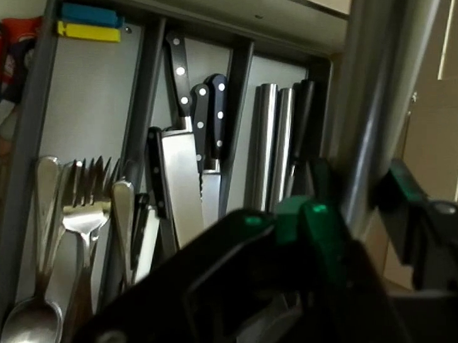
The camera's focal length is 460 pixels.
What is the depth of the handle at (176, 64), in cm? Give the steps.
Physical span: about 9.9 cm
Endpoints: (172, 30), (183, 118)
Span in pixels = sqrt((183 - 172)^2 + (118 - 30)^2) = 89 px
Depth = focal length * physical span / span in pixels = 460 * 9.9 / 89 = 51.2 cm
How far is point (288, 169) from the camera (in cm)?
57.9
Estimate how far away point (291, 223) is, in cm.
12.7
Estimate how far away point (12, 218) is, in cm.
45.8
